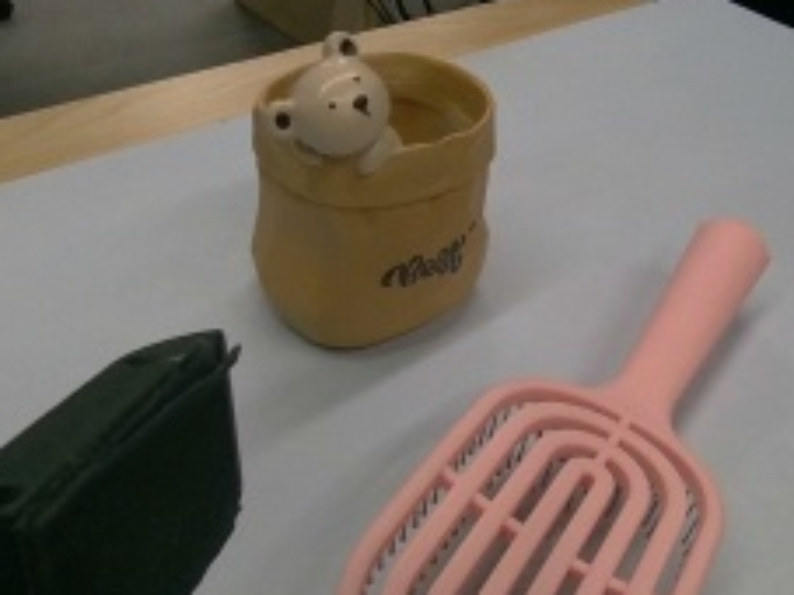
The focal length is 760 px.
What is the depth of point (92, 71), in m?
1.640
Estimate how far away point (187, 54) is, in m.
1.742
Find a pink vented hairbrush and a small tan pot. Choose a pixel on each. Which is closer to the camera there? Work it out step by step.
Pink vented hairbrush: at (533, 554), depth ≈ 18.1 cm
Small tan pot: at (369, 239), depth ≈ 23.5 cm
Comparison: 18.1 < 23.5
Closer: pink vented hairbrush
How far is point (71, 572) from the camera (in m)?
0.061
